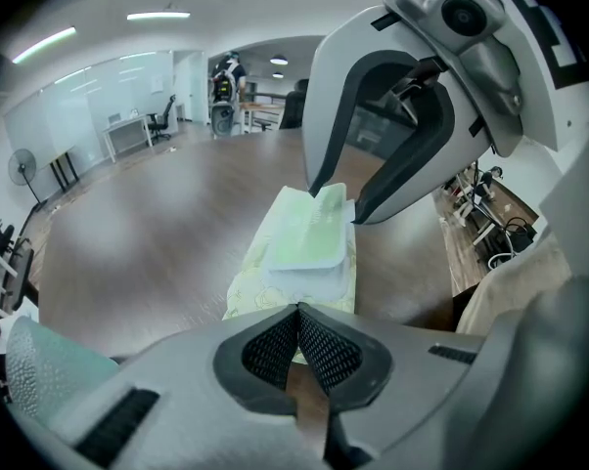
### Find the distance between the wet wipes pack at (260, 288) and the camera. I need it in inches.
about 4.6 inches

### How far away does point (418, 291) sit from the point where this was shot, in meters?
about 0.183 meters

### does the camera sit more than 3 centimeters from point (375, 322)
yes

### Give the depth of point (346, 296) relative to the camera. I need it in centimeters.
about 12.1 centimeters

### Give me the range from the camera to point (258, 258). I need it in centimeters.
about 11.5 centimeters

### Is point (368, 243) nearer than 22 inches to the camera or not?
yes

